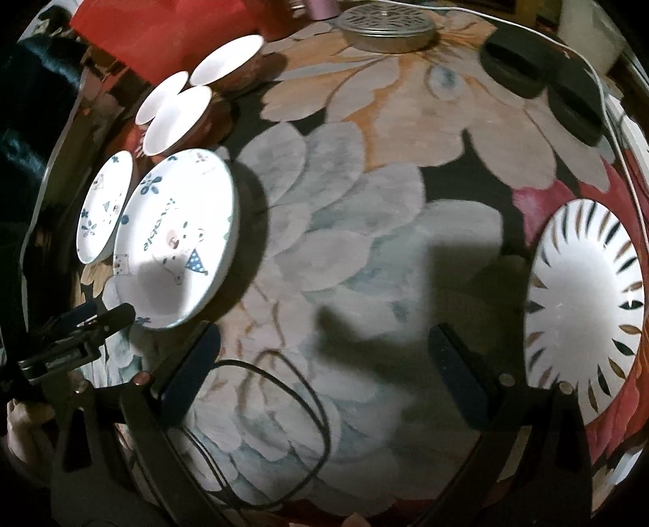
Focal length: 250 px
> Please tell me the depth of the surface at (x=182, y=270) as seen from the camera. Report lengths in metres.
0.221 metres
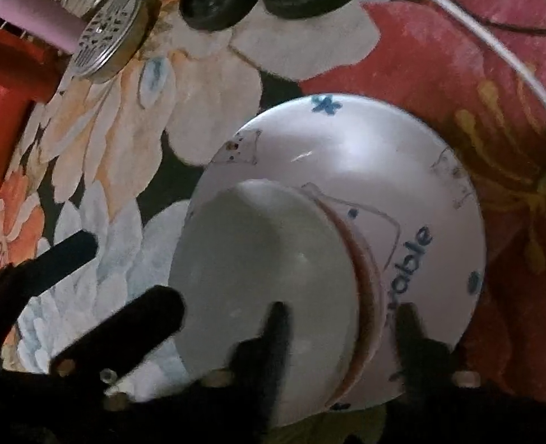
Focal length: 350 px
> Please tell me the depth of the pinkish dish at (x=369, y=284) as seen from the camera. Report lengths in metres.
0.120 metres
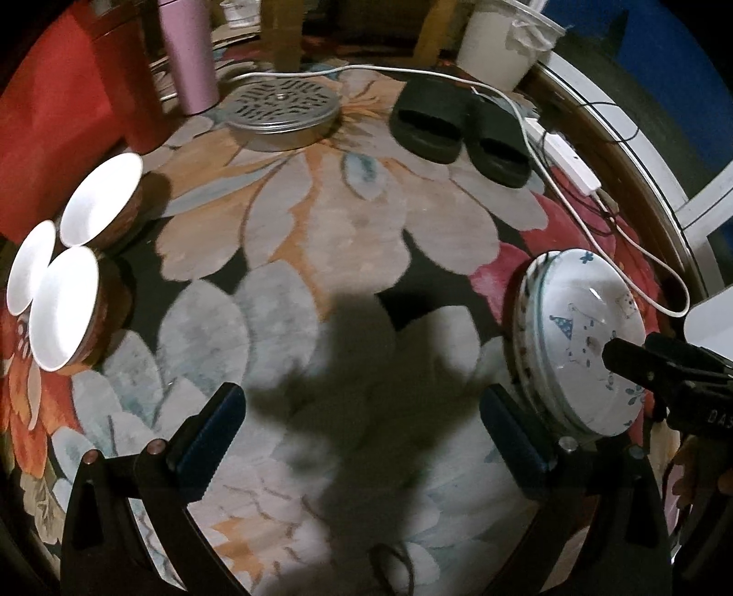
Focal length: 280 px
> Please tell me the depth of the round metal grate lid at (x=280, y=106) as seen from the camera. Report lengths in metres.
0.247 metres
